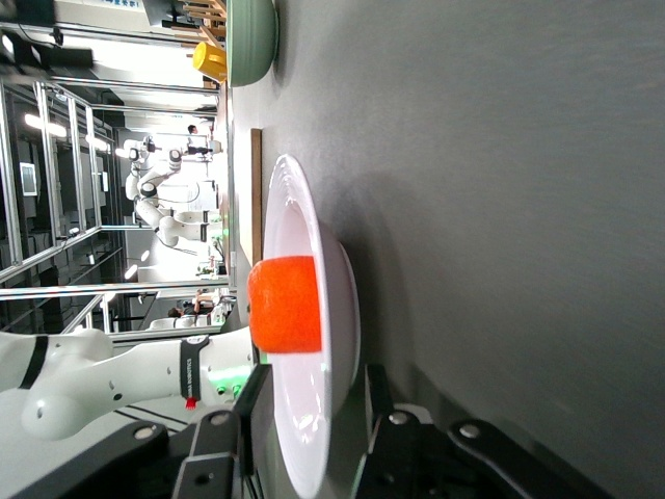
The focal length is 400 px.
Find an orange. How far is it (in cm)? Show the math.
Pixel: (286, 304)
Endpoints: (281, 257), (287, 354)
Apparent span = sqrt((287 - 281)^2 + (354 - 257)^2) = 97 px
Actual span: about 5.9 cm
Depth = focal length * actual span / apparent span = 400 * 5.9 / 97 = 24.3 cm
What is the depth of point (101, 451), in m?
0.105
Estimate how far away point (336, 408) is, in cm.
18.7
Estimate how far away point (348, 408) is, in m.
0.252
